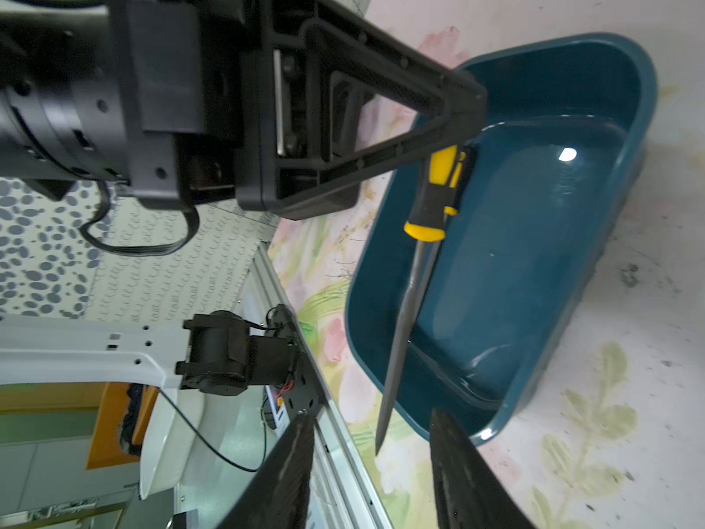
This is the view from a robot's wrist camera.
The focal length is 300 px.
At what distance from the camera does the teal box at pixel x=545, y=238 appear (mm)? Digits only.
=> 212
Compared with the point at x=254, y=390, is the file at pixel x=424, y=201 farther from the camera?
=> nope
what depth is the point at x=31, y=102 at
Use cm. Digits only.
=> 10.0
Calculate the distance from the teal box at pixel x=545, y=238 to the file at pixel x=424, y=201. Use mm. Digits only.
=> 147
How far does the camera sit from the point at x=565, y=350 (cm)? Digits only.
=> 19.1
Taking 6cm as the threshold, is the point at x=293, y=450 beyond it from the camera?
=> yep
